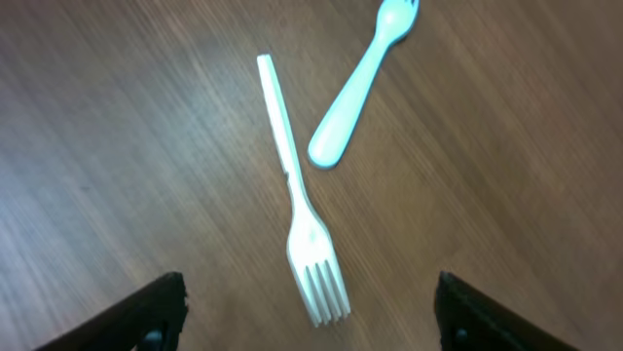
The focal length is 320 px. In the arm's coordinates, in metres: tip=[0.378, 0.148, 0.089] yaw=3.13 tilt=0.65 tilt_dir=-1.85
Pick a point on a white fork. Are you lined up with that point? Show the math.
White fork: at (312, 258)
Going straight down, the gripper lands at: (277, 258)
Offset right in the picture ~ 0.021 m
Offset up in the picture ~ 0.000 m
Picture right, in the arm's axes = (cos(yaw), sin(yaw)) = (cos(3.13), sin(3.13)) = (-1.000, 0.012)
Picture up, in the arm's axes = (-sin(yaw), cos(yaw)) = (-0.012, -1.000)
Move = offset right * picture right + offset up * picture up = 0.021 * (-1.000, 0.012) + 0.000 * (-0.012, -1.000) = (-0.021, 0.000) m
Goal = tip + move = (0.378, 0.148) + (-0.021, 0.000) = (0.357, 0.148) m
Length of the move = sqrt((-0.021)**2 + 0.000**2) = 0.021 m
Lined up (within 0.02 m)? 0.021 >= 0.02, so no
